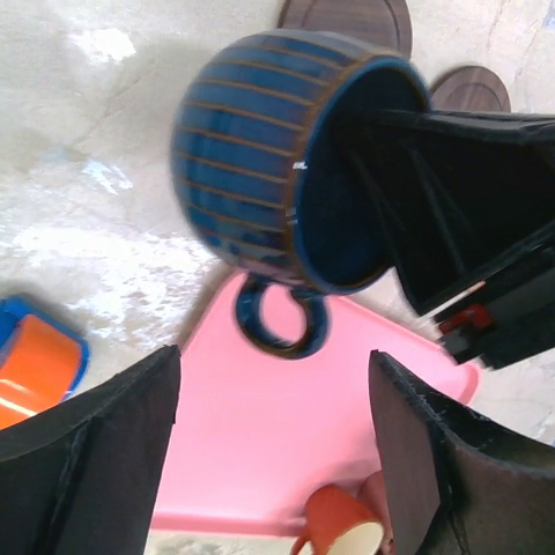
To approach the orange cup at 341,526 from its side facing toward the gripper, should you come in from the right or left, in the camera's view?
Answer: Left.
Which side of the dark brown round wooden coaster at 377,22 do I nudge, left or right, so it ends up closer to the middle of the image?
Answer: Right.
